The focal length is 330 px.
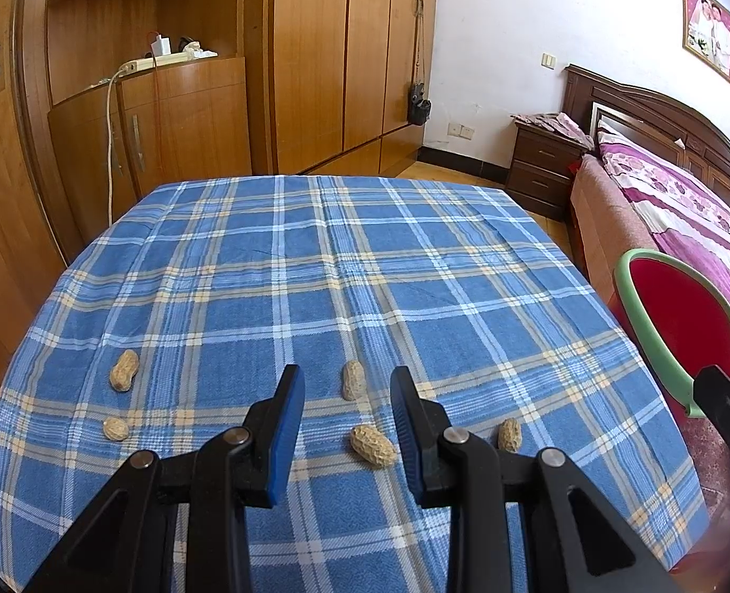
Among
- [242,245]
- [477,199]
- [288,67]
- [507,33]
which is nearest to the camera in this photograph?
[242,245]

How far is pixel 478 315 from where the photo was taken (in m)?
0.258

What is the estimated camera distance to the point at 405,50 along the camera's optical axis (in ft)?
4.360

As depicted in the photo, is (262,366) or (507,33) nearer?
(262,366)

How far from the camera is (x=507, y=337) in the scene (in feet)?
0.790

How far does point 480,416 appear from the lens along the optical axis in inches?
7.42

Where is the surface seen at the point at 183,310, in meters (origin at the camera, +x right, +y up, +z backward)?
(-0.147, -0.011, -0.236)

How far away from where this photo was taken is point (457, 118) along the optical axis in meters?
1.928

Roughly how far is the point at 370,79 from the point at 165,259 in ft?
4.114

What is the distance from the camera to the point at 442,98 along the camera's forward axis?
1.877 metres

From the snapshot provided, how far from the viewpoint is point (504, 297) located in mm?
277

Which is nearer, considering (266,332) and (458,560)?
(458,560)

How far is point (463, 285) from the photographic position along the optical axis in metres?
0.287

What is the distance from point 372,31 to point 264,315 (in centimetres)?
133.6

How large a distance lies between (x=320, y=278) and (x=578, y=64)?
2.246 m

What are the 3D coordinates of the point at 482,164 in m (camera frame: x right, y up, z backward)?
(0.829, 0.916, -2.042)

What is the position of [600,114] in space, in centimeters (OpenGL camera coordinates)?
(145.5, 109.2, -136.2)

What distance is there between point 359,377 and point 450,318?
95 mm

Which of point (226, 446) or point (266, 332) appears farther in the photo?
point (266, 332)

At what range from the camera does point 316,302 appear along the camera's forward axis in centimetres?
25.6

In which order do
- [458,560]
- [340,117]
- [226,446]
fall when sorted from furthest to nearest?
[340,117]
[226,446]
[458,560]

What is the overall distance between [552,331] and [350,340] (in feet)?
0.573

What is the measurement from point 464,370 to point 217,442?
0.179 m
